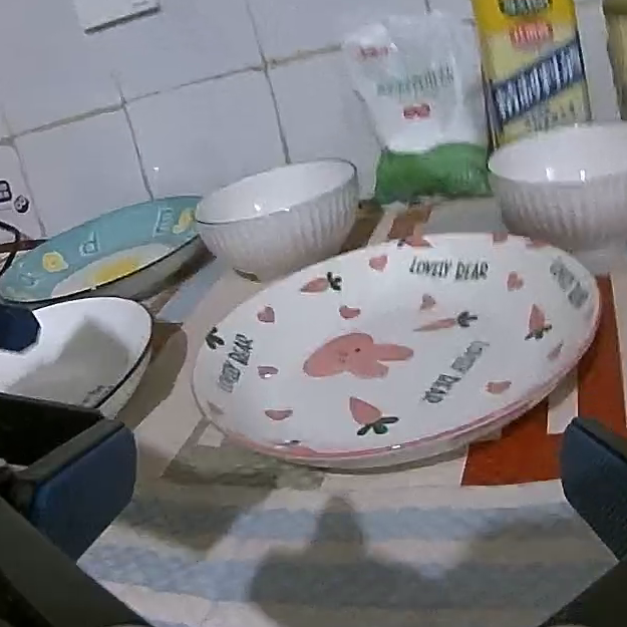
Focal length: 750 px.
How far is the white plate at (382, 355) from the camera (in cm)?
34.8
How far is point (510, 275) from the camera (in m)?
0.402
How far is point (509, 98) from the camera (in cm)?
52.4
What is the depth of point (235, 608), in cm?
25.2
